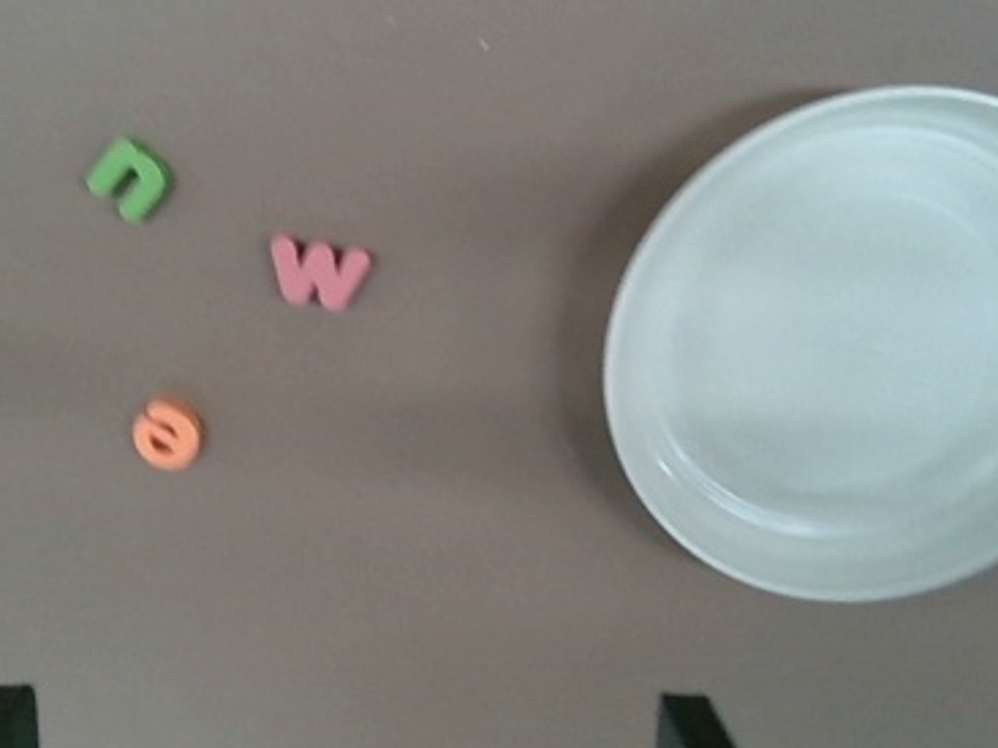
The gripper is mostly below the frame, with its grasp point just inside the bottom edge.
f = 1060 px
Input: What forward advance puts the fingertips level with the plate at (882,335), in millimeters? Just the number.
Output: 238
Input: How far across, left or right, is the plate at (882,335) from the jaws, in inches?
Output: right: 7.3
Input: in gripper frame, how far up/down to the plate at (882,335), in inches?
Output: up: 1.2
